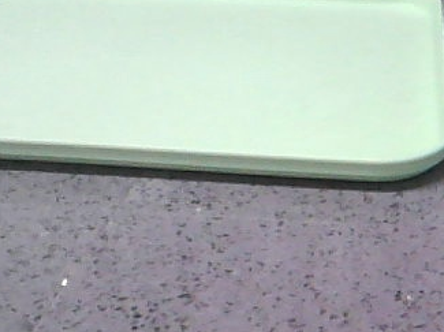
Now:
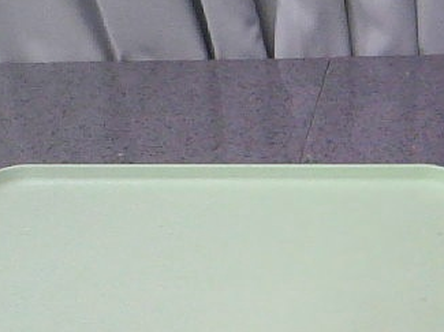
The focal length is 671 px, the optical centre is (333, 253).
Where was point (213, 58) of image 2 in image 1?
out of view
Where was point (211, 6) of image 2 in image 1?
out of view
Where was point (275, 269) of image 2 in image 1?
[233, 49]
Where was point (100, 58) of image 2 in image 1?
out of view
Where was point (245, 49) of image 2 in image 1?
out of view
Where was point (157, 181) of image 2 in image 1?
out of view
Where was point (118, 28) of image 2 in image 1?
out of view
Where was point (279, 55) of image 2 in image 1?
out of view
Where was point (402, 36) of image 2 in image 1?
out of view
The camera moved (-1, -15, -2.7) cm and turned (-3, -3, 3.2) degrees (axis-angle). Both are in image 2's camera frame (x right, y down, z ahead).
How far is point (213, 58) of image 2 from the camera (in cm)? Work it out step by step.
Match in image 1: out of view, so can't triangulate
Depth by eye: about 72.4 cm
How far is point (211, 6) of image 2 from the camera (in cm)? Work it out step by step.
Match in image 1: out of view, so can't triangulate
Depth by eye: about 68.9 cm
